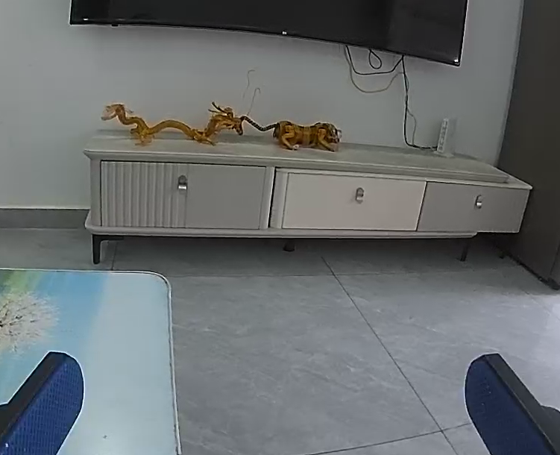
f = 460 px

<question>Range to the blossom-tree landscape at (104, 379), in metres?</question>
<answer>Close to 0.40 metres.</answer>
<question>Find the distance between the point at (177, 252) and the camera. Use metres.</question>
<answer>About 1.69 metres.</answer>
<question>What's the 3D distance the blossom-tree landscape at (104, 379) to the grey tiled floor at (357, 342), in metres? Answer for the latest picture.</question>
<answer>~1.01 metres</answer>
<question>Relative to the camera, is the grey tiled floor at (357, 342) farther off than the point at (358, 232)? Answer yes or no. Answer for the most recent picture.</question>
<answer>no</answer>
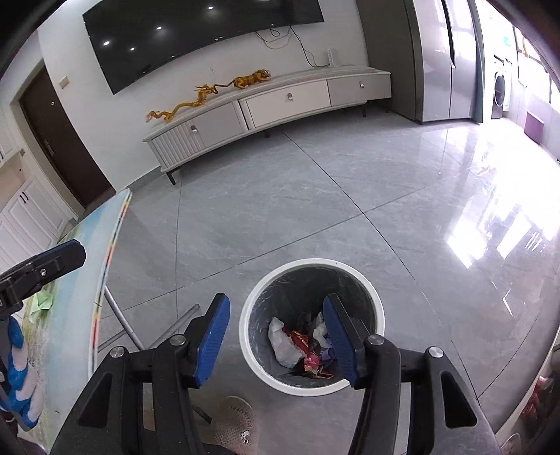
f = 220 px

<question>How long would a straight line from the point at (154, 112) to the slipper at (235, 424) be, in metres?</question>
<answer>Best guess: 1.63 metres.</answer>
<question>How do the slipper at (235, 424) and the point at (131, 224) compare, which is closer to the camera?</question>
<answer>That's the slipper at (235, 424).</answer>
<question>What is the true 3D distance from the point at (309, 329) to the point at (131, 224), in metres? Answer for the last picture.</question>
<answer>It comes to 1.34 metres.</answer>
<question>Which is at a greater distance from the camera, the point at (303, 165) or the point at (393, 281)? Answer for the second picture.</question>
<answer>The point at (303, 165) is further.</answer>
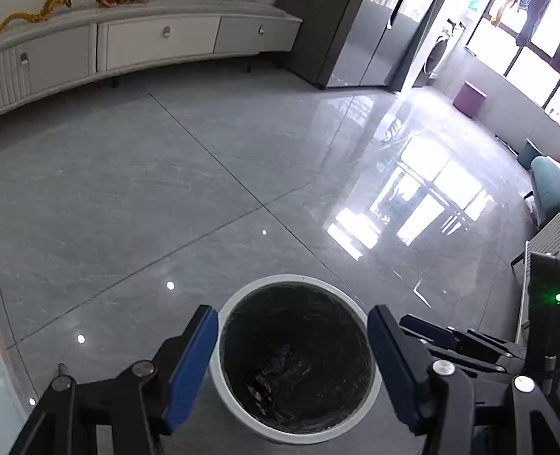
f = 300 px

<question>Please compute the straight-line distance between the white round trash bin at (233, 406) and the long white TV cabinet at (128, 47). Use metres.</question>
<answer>About 1.32 metres.</answer>
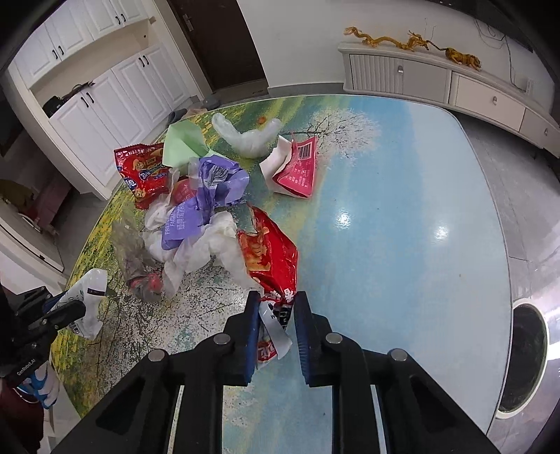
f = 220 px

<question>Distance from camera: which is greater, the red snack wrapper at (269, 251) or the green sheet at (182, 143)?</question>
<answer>The green sheet is the more distant one.</answer>
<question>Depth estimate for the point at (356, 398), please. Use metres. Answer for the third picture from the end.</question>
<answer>Depth: 0.43 metres.</answer>
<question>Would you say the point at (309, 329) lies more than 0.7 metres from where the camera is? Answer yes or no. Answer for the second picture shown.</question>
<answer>no</answer>
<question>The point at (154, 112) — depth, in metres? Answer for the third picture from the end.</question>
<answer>It's about 1.06 metres away.</answer>
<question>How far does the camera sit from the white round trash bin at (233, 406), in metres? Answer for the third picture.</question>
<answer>Close to 0.30 metres.</answer>
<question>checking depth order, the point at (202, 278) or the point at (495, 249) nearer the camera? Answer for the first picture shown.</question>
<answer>The point at (202, 278) is closest.</answer>
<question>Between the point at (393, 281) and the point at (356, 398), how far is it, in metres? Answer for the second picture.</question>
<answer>0.37 metres</answer>
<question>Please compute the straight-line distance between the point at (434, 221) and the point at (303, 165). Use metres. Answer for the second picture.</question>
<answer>It comes to 0.71 metres.</answer>
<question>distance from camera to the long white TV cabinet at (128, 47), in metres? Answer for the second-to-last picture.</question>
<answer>About 0.97 metres from the camera.</answer>
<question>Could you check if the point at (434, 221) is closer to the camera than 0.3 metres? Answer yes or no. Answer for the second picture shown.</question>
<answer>no</answer>
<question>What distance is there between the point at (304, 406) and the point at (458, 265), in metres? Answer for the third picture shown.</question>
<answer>Looks like 0.88 metres.</answer>
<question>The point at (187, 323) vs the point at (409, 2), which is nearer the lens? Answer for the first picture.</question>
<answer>The nearer one is the point at (187, 323).</answer>
